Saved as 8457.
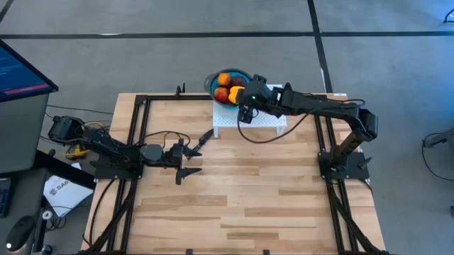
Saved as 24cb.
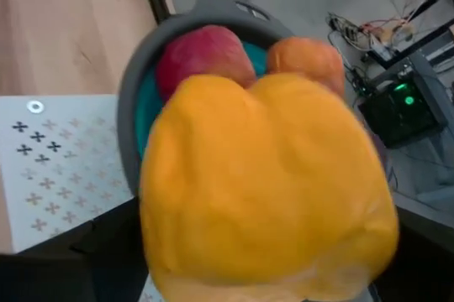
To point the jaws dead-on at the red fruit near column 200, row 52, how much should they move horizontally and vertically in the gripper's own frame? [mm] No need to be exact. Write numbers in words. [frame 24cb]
twenty-six millimetres to the left and fifty-five millimetres up
